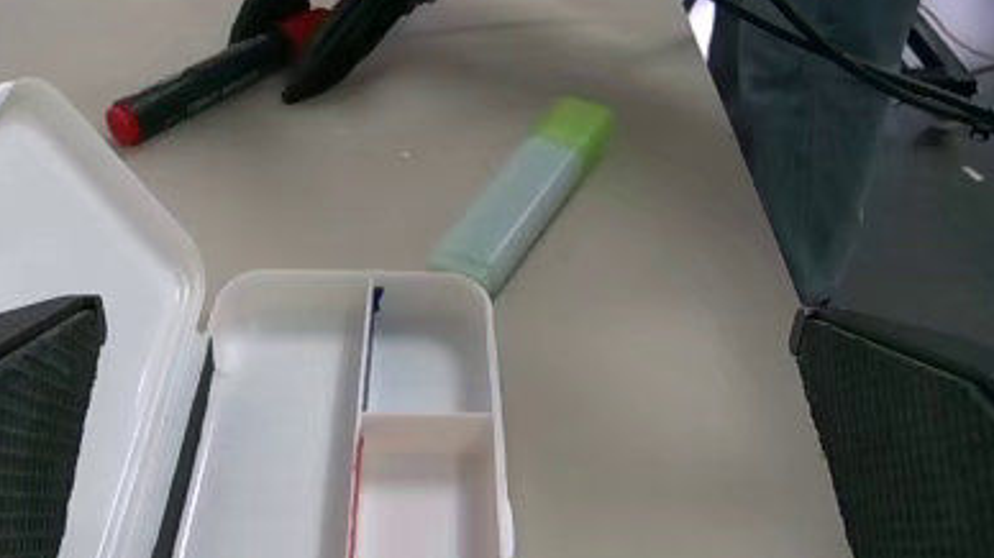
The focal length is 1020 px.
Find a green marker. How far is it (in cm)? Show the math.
Location: (523, 198)
Opposite edges: (500, 174), (553, 214)
Apparent span = √((553 - 500)² + (214 - 174)²) = 66 px
Physical span ≈ 2.5 cm
Depth = focal length · physical span / apparent span = 1020 · 2.5 / 66 = 38.6 cm
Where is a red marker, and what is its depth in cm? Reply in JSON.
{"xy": [147, 113], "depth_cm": 40.8}
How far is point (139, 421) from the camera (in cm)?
28.4
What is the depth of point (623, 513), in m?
0.263
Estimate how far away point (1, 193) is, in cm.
25.7
